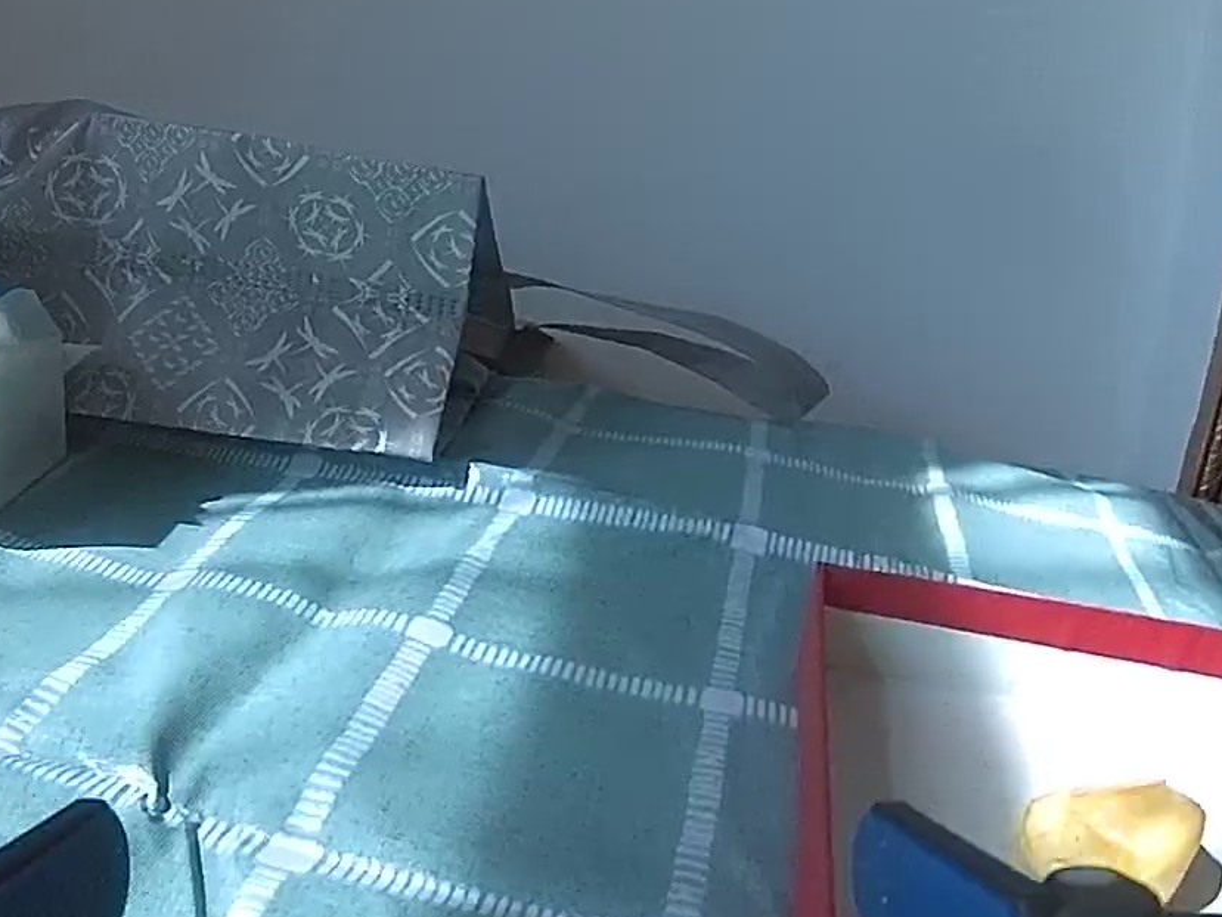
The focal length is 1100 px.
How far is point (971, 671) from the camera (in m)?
0.323
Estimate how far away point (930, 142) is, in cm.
61.6
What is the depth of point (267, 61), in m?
0.698
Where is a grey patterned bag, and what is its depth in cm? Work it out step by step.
Position in the image: (251, 287)
Edges: (187, 428), (242, 134)
Span in the image = √((242 - 187)² + (428 - 134)²) = 299 px
Actual span ≈ 12.2 cm
Depth = focal length · actual span / span in the image = 1100 · 12.2 / 299 = 44.9 cm
